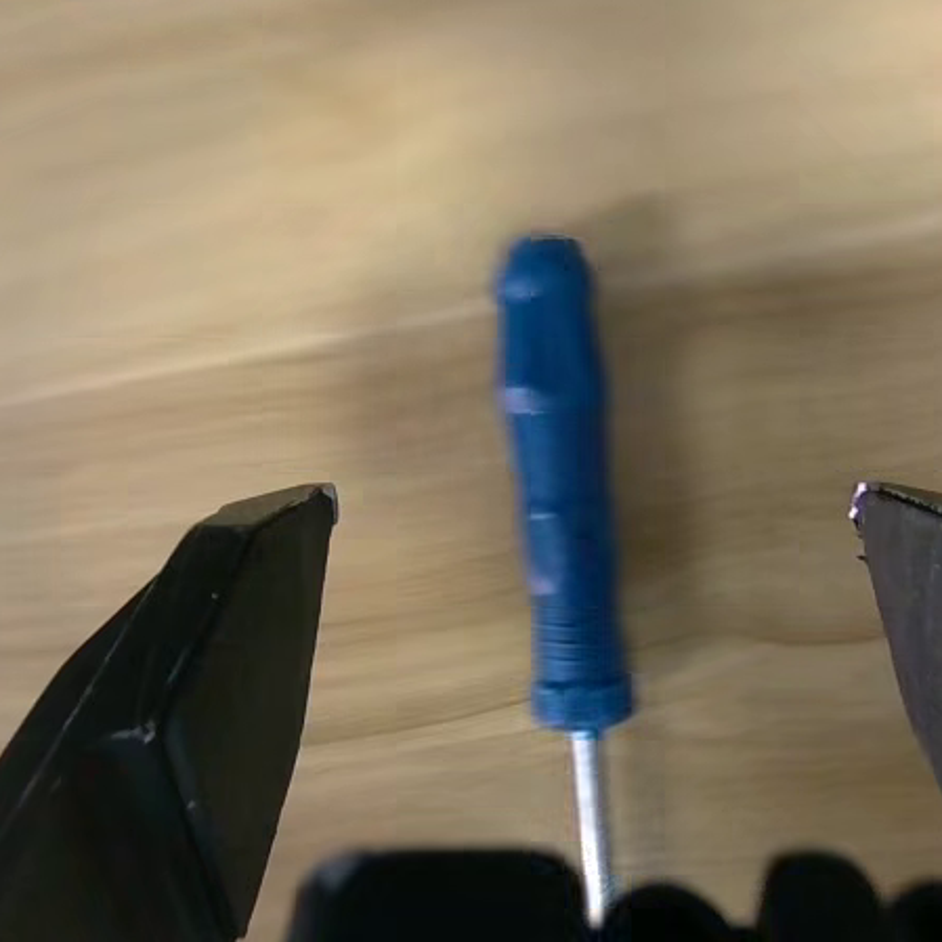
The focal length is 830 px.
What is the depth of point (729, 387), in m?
0.15
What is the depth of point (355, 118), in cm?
16.6
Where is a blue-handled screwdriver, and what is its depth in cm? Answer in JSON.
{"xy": [552, 380], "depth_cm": 13.7}
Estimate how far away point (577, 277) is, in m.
0.14
